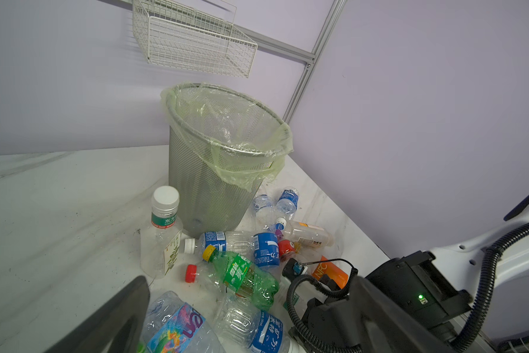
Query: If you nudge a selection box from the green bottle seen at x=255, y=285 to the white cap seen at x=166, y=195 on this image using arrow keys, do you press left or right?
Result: left
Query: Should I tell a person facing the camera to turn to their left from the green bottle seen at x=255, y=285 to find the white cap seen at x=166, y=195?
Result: no
